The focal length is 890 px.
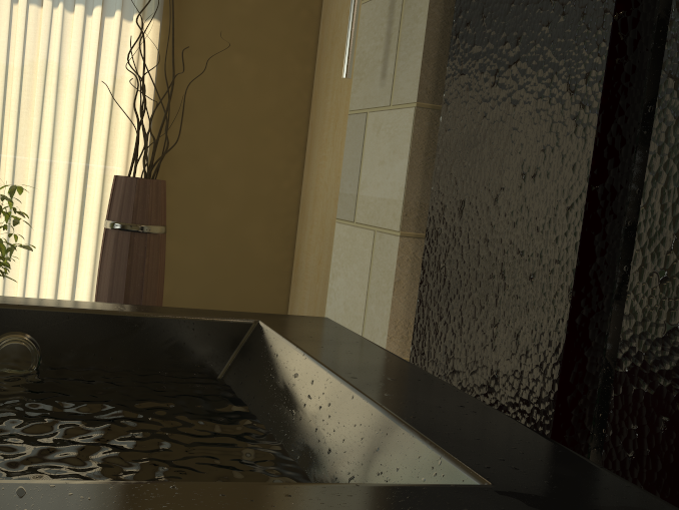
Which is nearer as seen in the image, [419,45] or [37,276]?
[419,45]

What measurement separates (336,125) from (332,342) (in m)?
2.19

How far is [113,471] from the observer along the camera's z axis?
1.09 meters

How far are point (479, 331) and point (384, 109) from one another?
0.76 metres

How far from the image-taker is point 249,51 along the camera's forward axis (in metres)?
3.86

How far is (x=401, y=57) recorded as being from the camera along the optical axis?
225 cm

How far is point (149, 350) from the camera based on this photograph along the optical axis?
5.33ft

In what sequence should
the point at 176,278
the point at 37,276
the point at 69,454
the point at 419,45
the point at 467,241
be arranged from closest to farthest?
the point at 69,454
the point at 467,241
the point at 419,45
the point at 37,276
the point at 176,278

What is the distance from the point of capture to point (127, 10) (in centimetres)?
362

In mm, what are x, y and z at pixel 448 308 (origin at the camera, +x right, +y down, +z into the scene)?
(233, 115, 1934)

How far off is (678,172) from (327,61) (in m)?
2.64

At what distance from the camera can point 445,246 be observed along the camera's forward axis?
6.47 feet

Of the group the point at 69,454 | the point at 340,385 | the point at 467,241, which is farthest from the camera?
the point at 467,241

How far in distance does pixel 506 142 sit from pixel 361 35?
2.94 feet

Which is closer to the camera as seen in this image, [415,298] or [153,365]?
[153,365]

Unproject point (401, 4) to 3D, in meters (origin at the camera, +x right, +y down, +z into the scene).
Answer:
(0.15, -0.63, 2.28)

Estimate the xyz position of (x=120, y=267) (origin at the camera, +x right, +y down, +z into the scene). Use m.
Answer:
(-0.75, 0.04, 2.99)

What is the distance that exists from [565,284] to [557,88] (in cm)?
35

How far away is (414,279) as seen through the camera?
7.17 ft

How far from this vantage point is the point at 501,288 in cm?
174

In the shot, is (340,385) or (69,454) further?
(340,385)

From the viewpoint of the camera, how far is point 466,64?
196cm

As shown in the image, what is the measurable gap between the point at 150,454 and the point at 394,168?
4.01 feet
